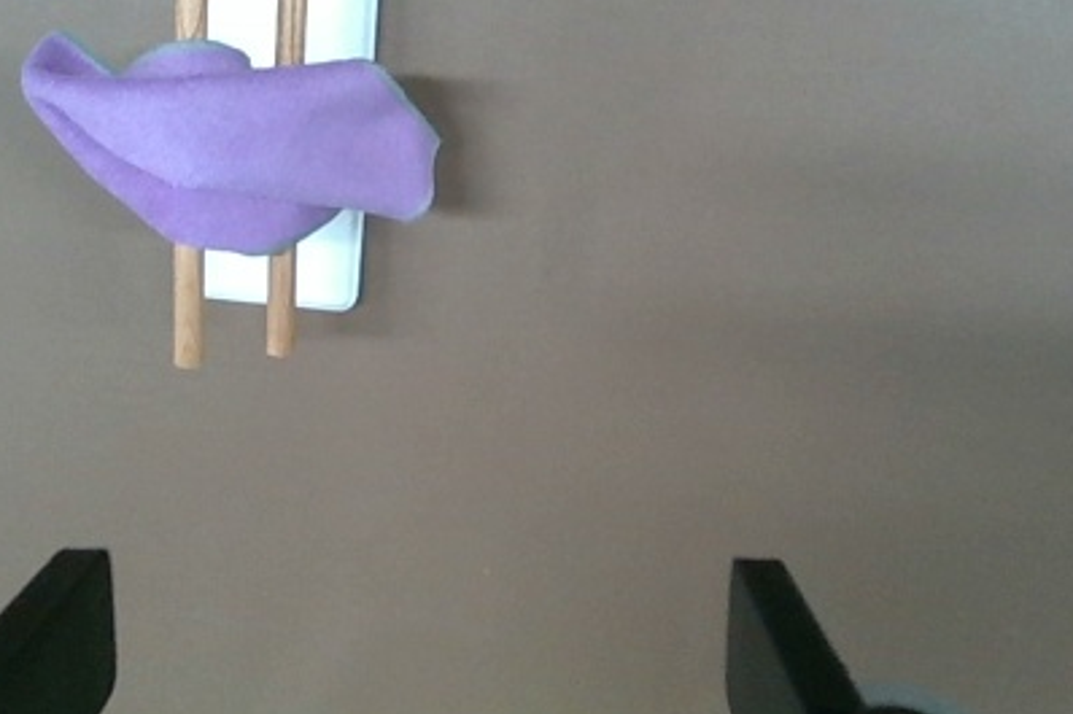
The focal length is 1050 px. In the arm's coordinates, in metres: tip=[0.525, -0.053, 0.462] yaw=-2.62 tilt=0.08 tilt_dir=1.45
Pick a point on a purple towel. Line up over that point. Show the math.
Purple towel: at (227, 154)
Where the gripper would land: (511, 208)
Offset right in the picture ≈ -0.125 m
Offset up in the picture ≈ 0.047 m
Picture right, in the arm's axes = (cos(yaw), sin(yaw)) = (cos(-2.62), sin(-2.62)) = (-0.867, -0.498)
Picture up, in the arm's axes = (-sin(yaw), cos(yaw)) = (0.498, -0.867)
Move = offset right × picture right + offset up × picture up = -0.125 × (-0.867, -0.498) + 0.047 × (0.498, -0.867) = (0.132, 0.022) m
Target = tip + move = (0.525, -0.053) + (0.132, 0.022) = (0.657, -0.031) m
Distance to move = √(0.132² + 0.022²) = 0.134 m
Lined up before moving (within 0.02 m)? 0.134 ≥ 0.02, so no
